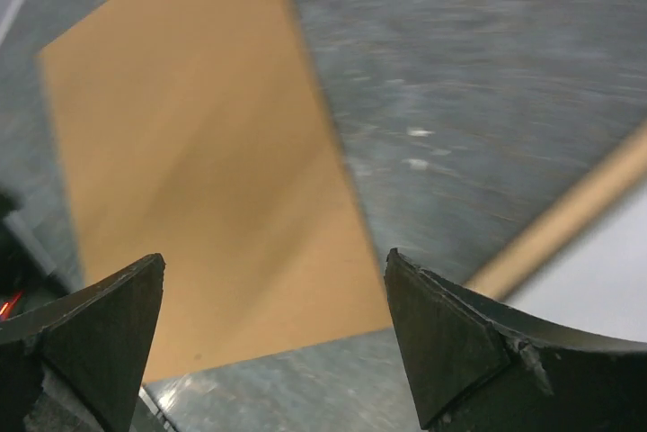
State the distance between the gripper fingertips and the brown backing board located at (207, 182).
1. 77.4 cm 2. 23.5 cm 3. 13.0 cm 4. 42.7 cm
=> 2
